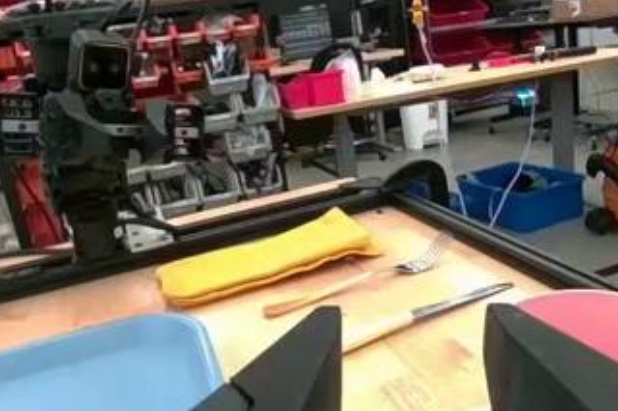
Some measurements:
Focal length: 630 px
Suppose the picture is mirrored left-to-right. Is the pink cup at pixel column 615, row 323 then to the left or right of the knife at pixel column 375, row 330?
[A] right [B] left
B
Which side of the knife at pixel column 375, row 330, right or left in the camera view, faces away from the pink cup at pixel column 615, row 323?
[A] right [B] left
B
